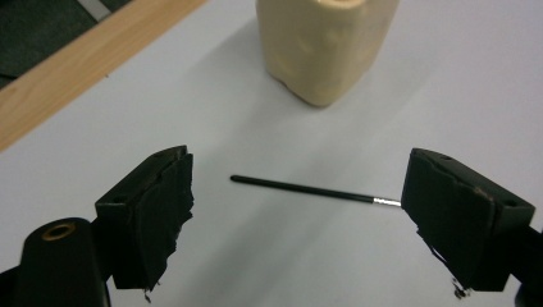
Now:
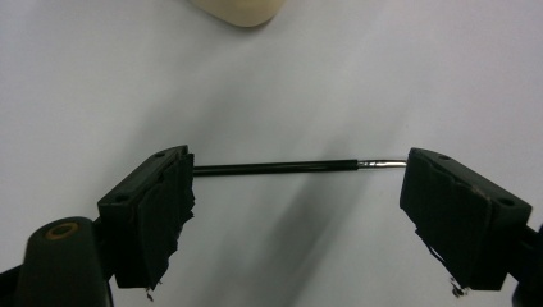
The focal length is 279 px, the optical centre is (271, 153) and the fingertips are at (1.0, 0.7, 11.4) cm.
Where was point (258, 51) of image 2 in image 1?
[319, 120]
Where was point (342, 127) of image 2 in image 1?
[367, 174]
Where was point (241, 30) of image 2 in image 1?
[311, 108]
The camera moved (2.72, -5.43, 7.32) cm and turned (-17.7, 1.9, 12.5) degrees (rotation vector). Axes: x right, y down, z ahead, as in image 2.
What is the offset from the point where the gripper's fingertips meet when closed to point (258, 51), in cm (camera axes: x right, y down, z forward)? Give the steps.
In image 1: (319, 120)
Lens distortion: small
Corrected for the turn = (319, 120) rotated by (17.7, -1.9, -12.5) degrees = (295, 17)
Disparity in x = 295 - 258 = 37 px
Pixels from centre = 295 - 271 = 24 px
Depth = (focal length · move right - pixels from centre · move ahead) / disparity = (279 · 2.72 - 24 · 7.32) / 37 = (758.88 - 175.68) / 37 = 583.2 / 37 = 15.8 cm
Right of the camera = (x - centre x) · depth / focal length = (258 - 271) · 15.8 / 279 = -0.7 cm
Down from the camera = (y - centre y) · depth / focal length = (51 - 153) · 15.8 / 279 = -5.8 cm
Offset = (right, down, depth) - fingertips = (-0.7, -5.8, 15.8) - (1.0, 0.7, 11.4) = (-1.7, -6.5, 4.4) cm
Is that point where the fingertips would close? no
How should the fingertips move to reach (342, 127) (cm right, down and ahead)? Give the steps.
In image 1: (367, 174)
Lens distortion: small
Corrected for the turn = (367, 174) rotated by (17.7, -1.9, -12.5) degrees = (353, 66)
Disparity in y = 66 - 127 = -61 px
Pixels from centre = 66 - 153 = -87 px
Depth = (focal length · move down - pixels from centre · move ahead) / disparity = (279 · (-5.43) - (-87) · 7.32) / (-61) = (-1514.97 - (-636.84)) / (-61) = -878.13 / (-61) = 14.4 cm
Right of the camera = (x - centre x) · depth / focal length = (342 - 271) · 14.4 / 279 = 3.7 cm
Down from the camera = (y - centre y) · depth / focal length = (127 - 153) · 14.4 / 279 = -1.3 cm
Offset = (right, down, depth) - fingertips = (3.7, -1.3, 14.4) - (1.0, 0.7, 11.4) = (2.7, -2.0, 3.0) cm
Is that point where the fingertips would close? no
